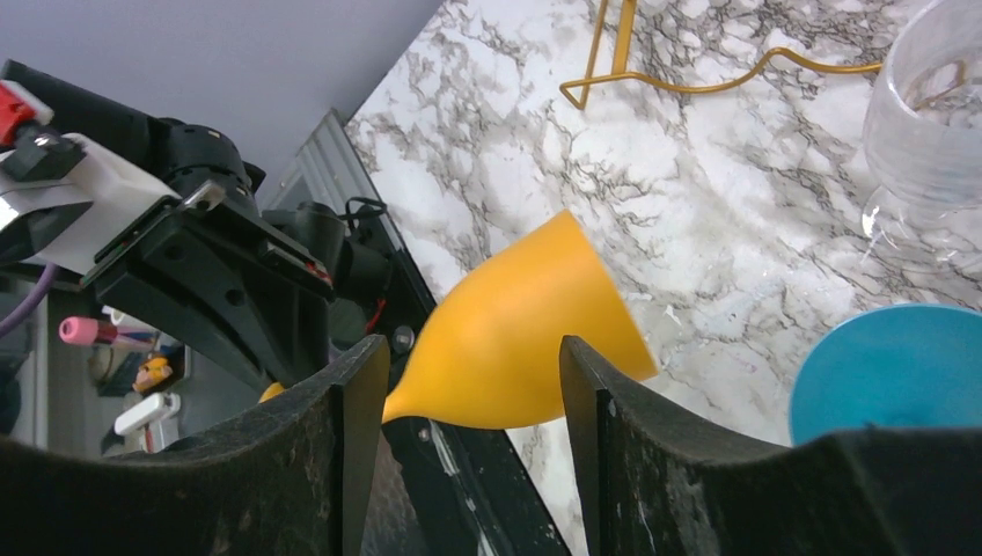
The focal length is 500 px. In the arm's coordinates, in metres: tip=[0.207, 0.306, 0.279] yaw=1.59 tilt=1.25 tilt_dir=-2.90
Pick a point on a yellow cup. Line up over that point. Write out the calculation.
Yellow cup: pixel (536, 295)
Spot straight below the gripper: (695, 398)
Gap right in the image: about -0.004 m
Gap up in the image: about 0.027 m
Image right, in the arm's axes = (cos(yaw), sin(yaw)) = (cos(1.59), sin(1.59)) = (-0.019, 1.000)
Image up, in the arm's axes = (-sin(yaw), cos(yaw)) = (-1.000, -0.019)
Move = gap right * image right + gap up * image up = -0.004 * (-0.019, 1.000) + 0.027 * (-1.000, -0.019) = (-0.027, -0.005) m
New position = tip + move = (0.207, 0.306) + (-0.027, -0.005) = (0.180, 0.301) m
Distance to move = sqrt((-0.027)^2 + (-0.005)^2) = 0.027 m
Lined up before the move (within 0.02 m)? 0.027 >= 0.02, so no
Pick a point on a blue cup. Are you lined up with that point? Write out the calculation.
Blue cup: pixel (891, 370)
Spot straight below the gripper: (695, 398)
Gap right in the image: about 0.110 m
Gap up in the image: about 0.002 m
Image right, in the arm's axes = (cos(yaw), sin(yaw)) = (cos(1.59), sin(1.59)) = (-0.019, 1.000)
Image up, in the arm's axes = (-sin(yaw), cos(yaw)) = (-1.000, -0.019)
Move = gap right * image right + gap up * image up = 0.110 * (-0.019, 1.000) + 0.002 * (-1.000, -0.019) = (-0.004, 0.110) m
New position = tip + move = (0.207, 0.306) + (-0.004, 0.110) = (0.203, 0.416) m
Distance to move = sqrt((-0.004)^2 + 0.110^2) = 0.110 m
Lined up (within 0.02 m)? 0.110 >= 0.02, so no
